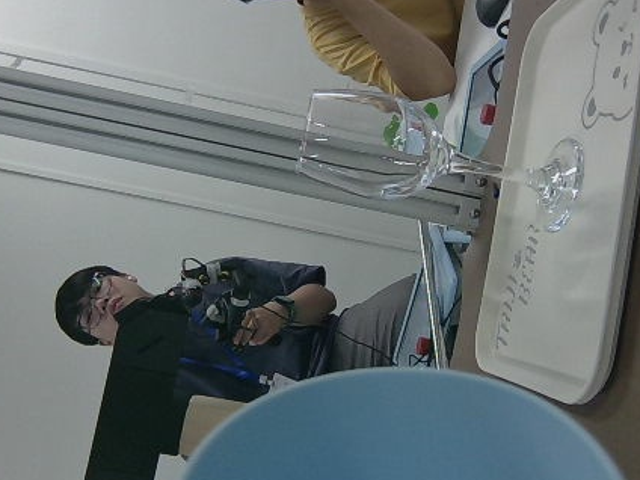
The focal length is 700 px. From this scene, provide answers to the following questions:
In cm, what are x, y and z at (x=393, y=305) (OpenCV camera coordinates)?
(15.7, 14.1, 150.3)

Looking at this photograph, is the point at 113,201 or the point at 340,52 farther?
the point at 113,201

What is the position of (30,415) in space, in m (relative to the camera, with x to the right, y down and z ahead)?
(-1.000, 0.609, 2.464)

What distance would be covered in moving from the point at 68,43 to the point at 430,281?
2025mm

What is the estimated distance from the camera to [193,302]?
1333mm

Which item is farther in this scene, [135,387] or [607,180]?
[135,387]

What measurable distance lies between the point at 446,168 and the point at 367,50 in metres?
1.06

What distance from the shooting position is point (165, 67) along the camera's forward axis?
262.6cm

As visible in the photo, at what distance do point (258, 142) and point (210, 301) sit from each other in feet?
2.50

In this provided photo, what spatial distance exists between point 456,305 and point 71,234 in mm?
1859

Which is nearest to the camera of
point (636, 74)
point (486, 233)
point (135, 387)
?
point (636, 74)

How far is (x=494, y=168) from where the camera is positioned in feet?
1.68

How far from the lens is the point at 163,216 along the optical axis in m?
2.58

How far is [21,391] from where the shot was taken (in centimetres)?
246.9

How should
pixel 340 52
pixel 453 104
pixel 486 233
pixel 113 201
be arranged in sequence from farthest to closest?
pixel 113 201, pixel 340 52, pixel 453 104, pixel 486 233

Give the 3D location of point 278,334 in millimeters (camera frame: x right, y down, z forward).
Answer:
(-98, 223, 1660)

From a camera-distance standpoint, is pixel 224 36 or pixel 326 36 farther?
pixel 224 36

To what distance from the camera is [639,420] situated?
1.196 ft

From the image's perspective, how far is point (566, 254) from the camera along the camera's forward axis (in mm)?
488

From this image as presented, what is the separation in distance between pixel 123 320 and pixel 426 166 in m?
0.91

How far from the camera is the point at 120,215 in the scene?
2563mm

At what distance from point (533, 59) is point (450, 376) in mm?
488

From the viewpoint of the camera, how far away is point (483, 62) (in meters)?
1.08
